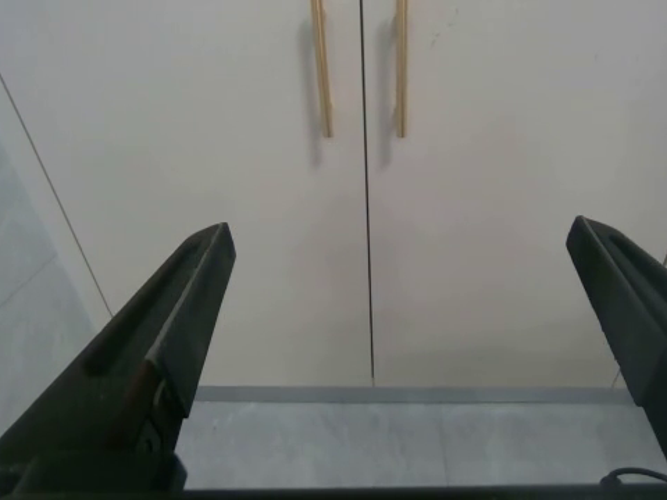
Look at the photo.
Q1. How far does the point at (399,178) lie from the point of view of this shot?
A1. 53.8 centimeters.

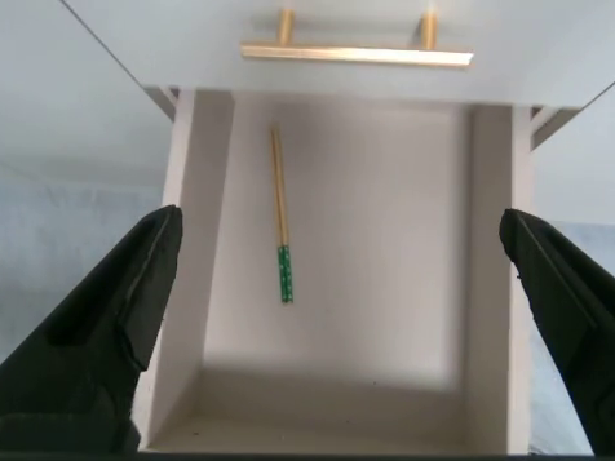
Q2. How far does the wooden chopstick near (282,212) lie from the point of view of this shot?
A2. 54.9 centimeters.

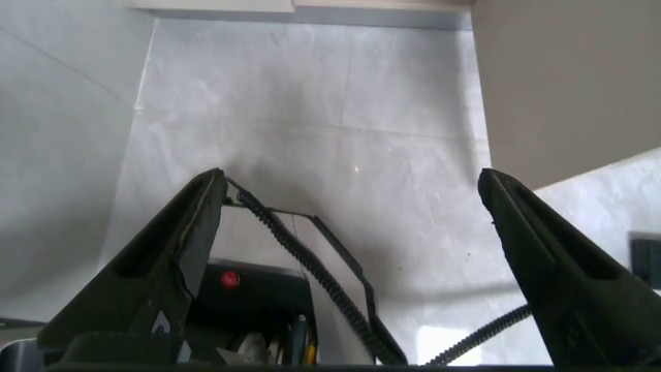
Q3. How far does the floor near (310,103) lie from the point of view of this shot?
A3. 84.5 centimeters.

